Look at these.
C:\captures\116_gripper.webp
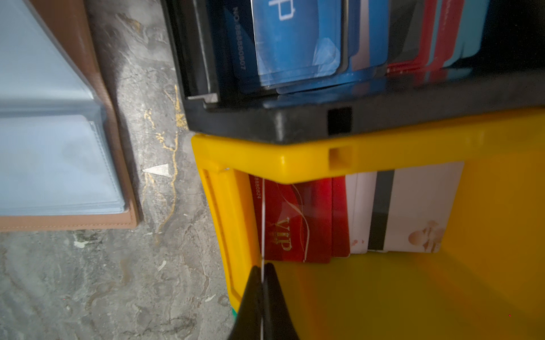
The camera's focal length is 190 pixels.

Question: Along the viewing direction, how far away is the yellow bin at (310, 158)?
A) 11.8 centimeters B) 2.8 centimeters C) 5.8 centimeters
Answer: C) 5.8 centimeters

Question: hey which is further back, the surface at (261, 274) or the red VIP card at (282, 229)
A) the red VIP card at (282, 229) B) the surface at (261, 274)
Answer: A) the red VIP card at (282, 229)

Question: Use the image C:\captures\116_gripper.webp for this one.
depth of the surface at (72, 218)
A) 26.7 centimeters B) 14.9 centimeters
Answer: B) 14.9 centimeters

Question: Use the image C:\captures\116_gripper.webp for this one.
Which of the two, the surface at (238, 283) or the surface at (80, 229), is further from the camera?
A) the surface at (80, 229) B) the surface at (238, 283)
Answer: A) the surface at (80, 229)

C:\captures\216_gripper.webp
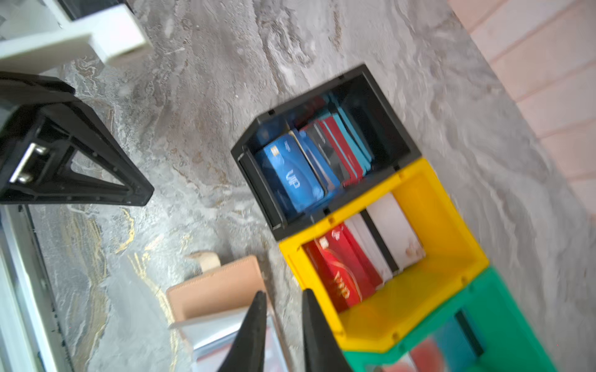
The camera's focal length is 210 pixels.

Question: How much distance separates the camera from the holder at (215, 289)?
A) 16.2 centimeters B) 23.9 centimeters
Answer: B) 23.9 centimeters

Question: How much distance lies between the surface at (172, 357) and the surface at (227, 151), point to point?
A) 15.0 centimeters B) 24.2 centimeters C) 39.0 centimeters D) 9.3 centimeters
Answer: B) 24.2 centimeters

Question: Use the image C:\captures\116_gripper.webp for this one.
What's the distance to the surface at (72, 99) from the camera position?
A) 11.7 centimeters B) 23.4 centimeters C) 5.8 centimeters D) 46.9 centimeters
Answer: A) 11.7 centimeters

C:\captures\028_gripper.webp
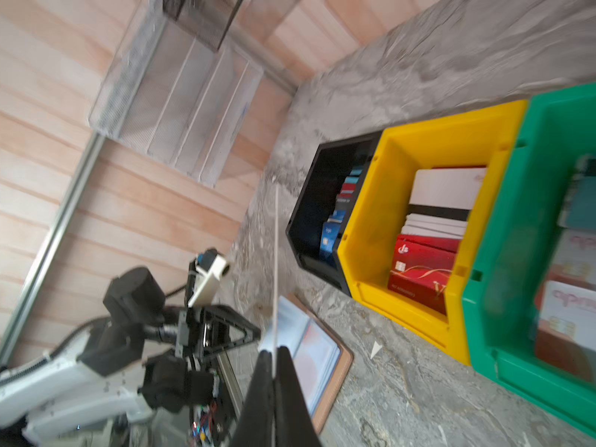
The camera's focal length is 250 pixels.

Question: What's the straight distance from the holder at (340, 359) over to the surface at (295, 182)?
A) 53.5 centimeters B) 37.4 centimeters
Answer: B) 37.4 centimeters

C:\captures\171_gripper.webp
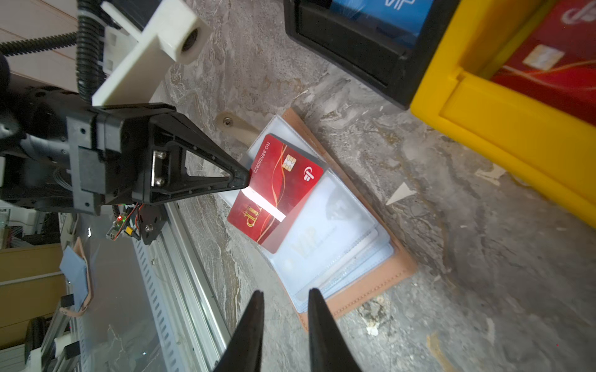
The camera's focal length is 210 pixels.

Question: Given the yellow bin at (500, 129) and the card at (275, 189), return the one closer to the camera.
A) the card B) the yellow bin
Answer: B) the yellow bin

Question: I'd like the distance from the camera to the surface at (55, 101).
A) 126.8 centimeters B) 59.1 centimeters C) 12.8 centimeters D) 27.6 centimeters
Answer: C) 12.8 centimeters

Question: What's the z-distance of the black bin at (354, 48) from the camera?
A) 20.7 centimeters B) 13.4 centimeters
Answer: B) 13.4 centimeters

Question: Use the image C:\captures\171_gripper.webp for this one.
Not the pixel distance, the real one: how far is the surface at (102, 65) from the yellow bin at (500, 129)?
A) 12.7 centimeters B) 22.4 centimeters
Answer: B) 22.4 centimeters

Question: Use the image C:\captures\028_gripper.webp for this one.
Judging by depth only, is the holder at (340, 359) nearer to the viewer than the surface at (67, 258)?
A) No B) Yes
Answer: B) Yes

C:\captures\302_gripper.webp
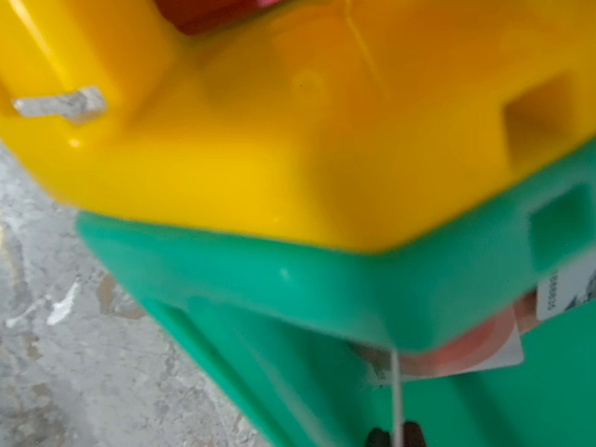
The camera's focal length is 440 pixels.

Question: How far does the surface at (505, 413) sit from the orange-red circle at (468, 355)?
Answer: 2.0 centimeters.

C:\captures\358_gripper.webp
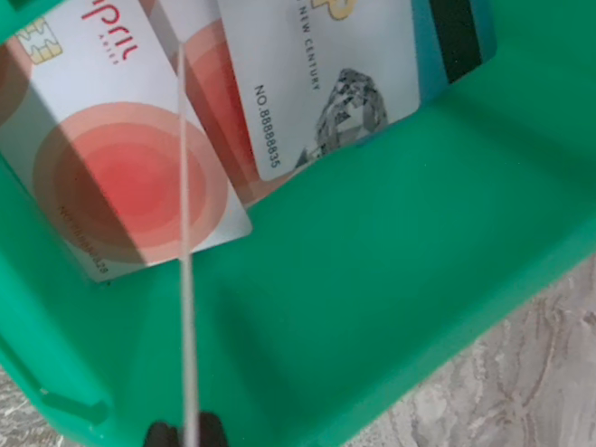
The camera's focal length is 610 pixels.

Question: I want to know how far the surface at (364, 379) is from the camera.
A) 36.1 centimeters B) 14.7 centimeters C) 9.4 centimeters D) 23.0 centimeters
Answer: B) 14.7 centimeters

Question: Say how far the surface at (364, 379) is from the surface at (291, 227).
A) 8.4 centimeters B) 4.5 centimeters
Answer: B) 4.5 centimeters

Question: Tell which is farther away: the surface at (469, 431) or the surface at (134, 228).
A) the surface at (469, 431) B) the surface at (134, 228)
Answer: A) the surface at (469, 431)

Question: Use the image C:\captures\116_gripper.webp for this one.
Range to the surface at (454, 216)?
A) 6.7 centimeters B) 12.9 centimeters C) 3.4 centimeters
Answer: B) 12.9 centimeters

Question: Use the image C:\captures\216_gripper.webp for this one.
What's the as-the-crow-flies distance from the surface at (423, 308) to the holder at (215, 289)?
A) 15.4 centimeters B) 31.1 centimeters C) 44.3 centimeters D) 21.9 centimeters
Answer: D) 21.9 centimeters

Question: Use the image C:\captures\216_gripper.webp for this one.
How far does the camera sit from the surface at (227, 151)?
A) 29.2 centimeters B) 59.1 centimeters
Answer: A) 29.2 centimeters

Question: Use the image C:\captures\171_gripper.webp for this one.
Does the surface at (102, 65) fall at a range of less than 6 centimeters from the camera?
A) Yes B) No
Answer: B) No

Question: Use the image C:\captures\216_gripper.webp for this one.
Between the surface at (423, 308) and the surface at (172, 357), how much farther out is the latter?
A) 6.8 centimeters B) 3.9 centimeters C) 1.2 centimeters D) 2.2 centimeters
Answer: B) 3.9 centimeters

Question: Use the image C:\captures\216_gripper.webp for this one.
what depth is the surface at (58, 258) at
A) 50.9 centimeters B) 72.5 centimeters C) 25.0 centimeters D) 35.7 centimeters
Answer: C) 25.0 centimeters

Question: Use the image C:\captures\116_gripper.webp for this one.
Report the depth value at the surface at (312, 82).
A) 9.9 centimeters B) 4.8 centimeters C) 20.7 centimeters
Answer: A) 9.9 centimeters

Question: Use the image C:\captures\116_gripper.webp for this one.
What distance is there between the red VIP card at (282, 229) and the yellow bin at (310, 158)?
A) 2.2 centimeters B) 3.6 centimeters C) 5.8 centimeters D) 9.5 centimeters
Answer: D) 9.5 centimeters

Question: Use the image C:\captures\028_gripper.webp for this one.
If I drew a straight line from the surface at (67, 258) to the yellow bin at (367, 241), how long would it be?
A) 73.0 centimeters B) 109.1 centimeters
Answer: A) 73.0 centimeters

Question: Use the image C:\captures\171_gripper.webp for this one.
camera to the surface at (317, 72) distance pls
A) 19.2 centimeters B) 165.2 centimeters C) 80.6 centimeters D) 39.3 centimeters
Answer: A) 19.2 centimeters

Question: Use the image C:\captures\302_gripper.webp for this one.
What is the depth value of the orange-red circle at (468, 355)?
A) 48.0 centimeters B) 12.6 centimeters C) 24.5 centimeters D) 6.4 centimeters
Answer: B) 12.6 centimeters

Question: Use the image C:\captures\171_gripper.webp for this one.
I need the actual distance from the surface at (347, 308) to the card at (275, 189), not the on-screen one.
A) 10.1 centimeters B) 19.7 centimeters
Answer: A) 10.1 centimeters

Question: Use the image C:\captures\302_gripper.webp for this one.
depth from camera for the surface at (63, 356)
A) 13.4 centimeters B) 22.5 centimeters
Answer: A) 13.4 centimeters

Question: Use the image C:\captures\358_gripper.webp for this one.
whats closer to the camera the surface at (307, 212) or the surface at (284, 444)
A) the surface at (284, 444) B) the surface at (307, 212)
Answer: A) the surface at (284, 444)

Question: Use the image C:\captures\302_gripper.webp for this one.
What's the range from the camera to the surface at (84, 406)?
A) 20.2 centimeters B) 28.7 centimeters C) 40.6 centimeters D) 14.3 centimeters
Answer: D) 14.3 centimeters

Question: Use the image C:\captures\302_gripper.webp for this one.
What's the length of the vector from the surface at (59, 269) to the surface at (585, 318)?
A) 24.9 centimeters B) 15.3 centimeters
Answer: B) 15.3 centimeters

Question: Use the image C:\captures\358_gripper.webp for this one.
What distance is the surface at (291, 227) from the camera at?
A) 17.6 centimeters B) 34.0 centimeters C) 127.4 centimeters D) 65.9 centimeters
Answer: A) 17.6 centimeters

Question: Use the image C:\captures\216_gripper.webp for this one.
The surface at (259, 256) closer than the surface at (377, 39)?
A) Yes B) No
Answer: A) Yes

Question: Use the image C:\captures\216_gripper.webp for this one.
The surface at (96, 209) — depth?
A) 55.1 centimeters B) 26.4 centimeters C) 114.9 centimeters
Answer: B) 26.4 centimeters

